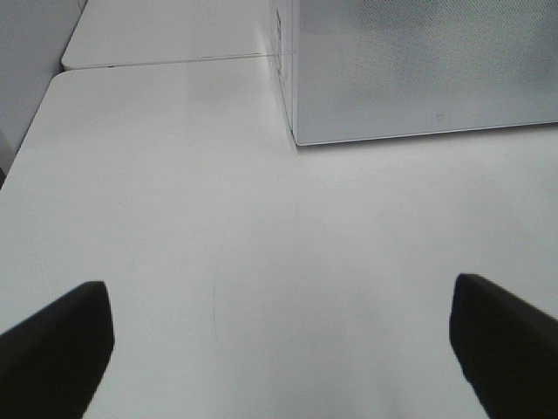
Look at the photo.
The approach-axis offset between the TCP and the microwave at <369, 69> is 15 inches.
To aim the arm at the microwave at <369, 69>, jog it 4 inches to the right and 1 inch up.
